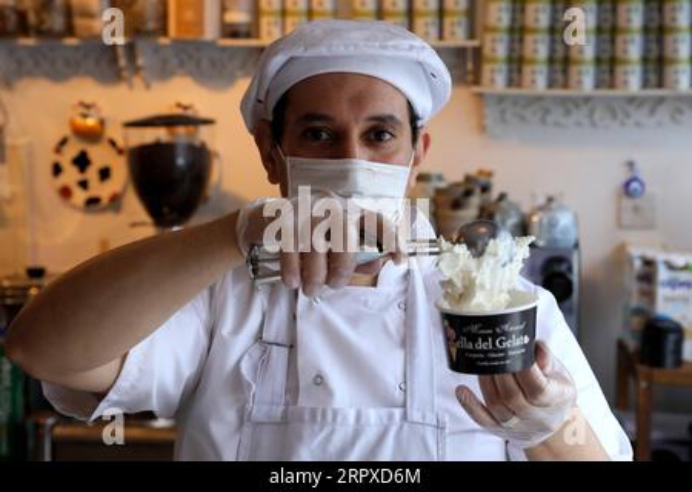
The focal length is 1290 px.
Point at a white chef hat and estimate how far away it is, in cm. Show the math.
Location: (352, 59)
Endpoints: (257, 68), (443, 62)
Size in the image = sqrt((443 - 257)^2 + (68 - 62)^2) = 186 px
True size: about 20.3 cm
Depth = focal length * true size / size in the image = 1290 * 20.3 / 186 = 140.8 cm
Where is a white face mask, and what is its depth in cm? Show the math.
Location: (352, 182)
Endpoints: (286, 168), (405, 191)
Size in the image = sqrt((405 - 286)^2 + (191 - 168)^2) = 121 px
True size: about 12.9 cm
Depth = focal length * true size / size in the image = 1290 * 12.9 / 121 = 137.5 cm
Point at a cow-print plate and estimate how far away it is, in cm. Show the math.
Location: (89, 172)
Endpoints: (54, 151), (122, 194)
Size in the image = sqrt((122 - 54)^2 + (194 - 151)^2) = 80 px
True size: about 20.2 cm
Depth = focal length * true size / size in the image = 1290 * 20.2 / 80 = 325.7 cm
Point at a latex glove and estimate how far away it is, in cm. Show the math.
Location: (319, 245)
Endpoints: (236, 229), (402, 254)
Size in the image = sqrt((402 - 236)^2 + (254 - 229)^2) = 168 px
True size: about 16.2 cm
Depth = focal length * true size / size in the image = 1290 * 16.2 / 168 = 124.4 cm
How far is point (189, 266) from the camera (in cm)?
130.2
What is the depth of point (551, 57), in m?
3.316
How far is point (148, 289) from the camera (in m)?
1.312
